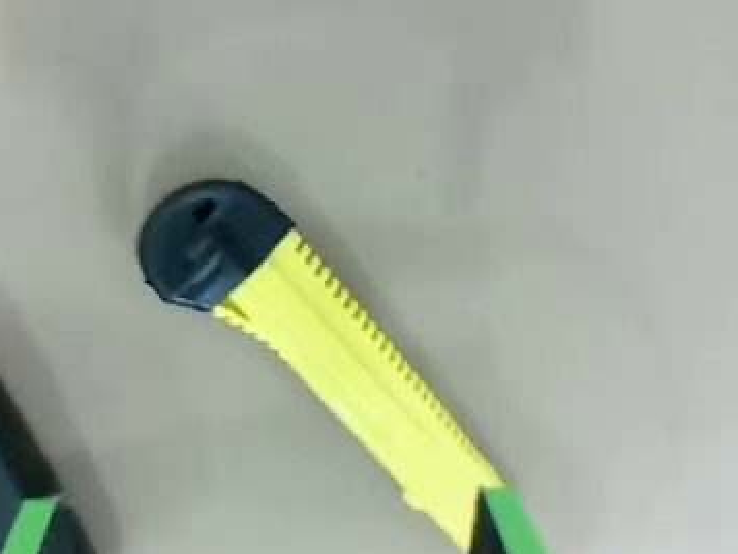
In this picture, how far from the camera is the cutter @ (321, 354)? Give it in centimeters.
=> 19.3 centimeters
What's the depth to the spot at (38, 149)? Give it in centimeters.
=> 18.2 centimeters
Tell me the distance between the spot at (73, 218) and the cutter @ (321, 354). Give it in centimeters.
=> 7.5 centimeters
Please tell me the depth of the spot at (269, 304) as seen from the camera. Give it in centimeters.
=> 18.7 centimeters
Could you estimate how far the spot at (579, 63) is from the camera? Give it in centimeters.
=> 20.0 centimeters
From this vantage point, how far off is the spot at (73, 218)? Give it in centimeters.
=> 18.7 centimeters
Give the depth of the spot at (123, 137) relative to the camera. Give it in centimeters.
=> 18.5 centimeters
